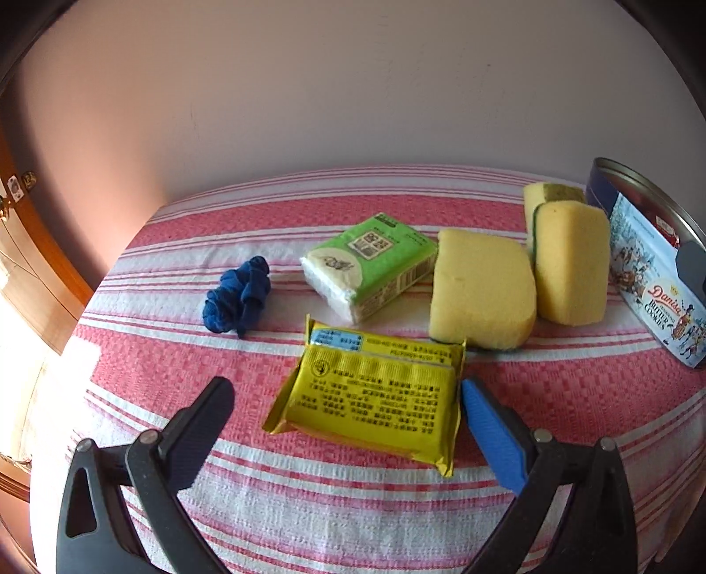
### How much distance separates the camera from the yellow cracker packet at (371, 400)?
10.4 centimeters

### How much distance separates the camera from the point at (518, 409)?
10.6 centimeters

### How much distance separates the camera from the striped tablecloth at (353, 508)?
9.0 centimeters

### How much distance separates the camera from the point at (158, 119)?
24.1 centimeters

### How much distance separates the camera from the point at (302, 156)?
29.8 centimeters

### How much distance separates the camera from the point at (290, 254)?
19.8 centimeters

